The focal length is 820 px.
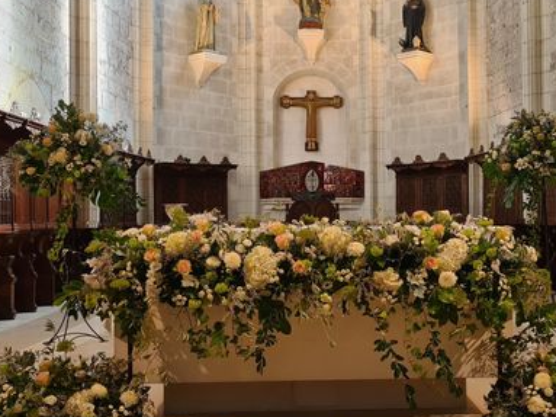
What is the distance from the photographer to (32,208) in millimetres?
11587

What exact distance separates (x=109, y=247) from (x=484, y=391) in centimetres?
243

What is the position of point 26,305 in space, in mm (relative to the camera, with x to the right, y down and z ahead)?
(-3168, 1229, 10637)

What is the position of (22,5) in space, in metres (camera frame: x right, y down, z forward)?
(-3.56, -2.84, 11.70)

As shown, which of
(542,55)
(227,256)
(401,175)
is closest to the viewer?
(227,256)

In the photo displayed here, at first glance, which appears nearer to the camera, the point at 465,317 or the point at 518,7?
the point at 465,317

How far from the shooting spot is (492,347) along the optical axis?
4269mm

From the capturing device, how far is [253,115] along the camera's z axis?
19.7 meters

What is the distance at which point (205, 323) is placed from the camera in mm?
3974

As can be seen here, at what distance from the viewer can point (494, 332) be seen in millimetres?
4222

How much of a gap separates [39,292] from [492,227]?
27.3ft

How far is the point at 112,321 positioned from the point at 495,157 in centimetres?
449

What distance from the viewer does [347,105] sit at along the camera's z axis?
19883 mm

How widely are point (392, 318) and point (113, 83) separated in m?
12.5

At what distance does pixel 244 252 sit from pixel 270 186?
14785mm

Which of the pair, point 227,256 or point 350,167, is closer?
point 227,256

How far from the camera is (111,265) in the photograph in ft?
13.5

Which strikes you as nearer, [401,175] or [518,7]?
[518,7]

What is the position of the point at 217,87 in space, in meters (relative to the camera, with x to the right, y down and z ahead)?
(-1.42, -2.82, 19.38)

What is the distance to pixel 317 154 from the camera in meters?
20.0

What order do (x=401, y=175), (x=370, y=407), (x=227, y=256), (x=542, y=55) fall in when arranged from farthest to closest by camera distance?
(x=401, y=175) > (x=542, y=55) > (x=370, y=407) > (x=227, y=256)

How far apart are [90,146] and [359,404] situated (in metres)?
3.55

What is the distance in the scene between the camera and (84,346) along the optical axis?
24.1 feet
